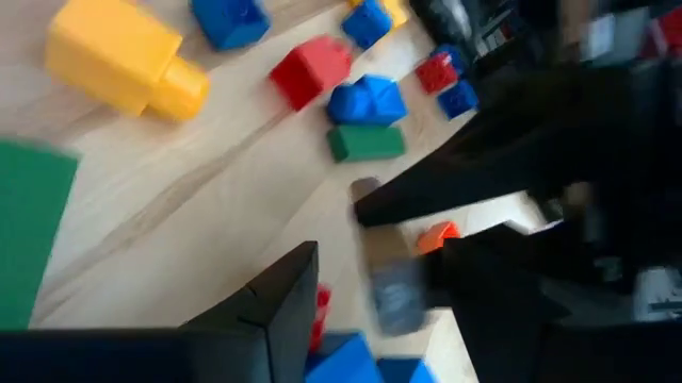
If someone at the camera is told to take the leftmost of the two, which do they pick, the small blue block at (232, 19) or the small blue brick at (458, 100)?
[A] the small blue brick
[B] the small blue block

[B]

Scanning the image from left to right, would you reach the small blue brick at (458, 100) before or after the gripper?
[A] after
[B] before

[A]

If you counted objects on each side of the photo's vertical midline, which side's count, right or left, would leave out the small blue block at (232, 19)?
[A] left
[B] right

[B]

